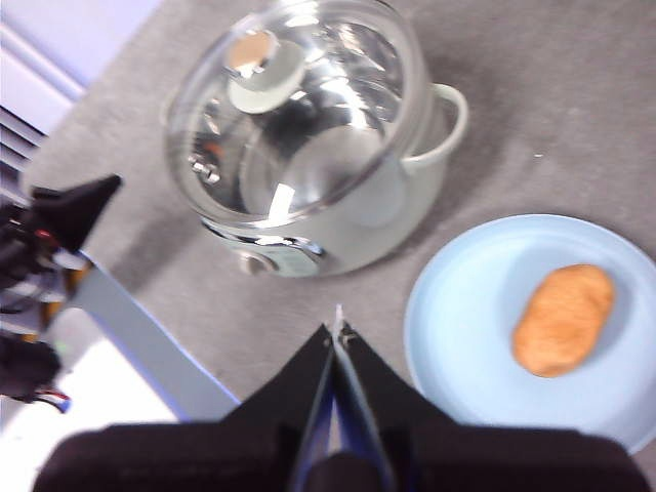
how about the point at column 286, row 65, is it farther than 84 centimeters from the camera nope
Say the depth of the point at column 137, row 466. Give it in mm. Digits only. 52
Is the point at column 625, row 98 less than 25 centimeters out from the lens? nope
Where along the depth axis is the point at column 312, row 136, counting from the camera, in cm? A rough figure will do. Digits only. 53
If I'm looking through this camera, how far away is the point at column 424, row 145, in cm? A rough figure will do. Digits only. 36
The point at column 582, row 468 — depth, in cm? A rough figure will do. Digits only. 5
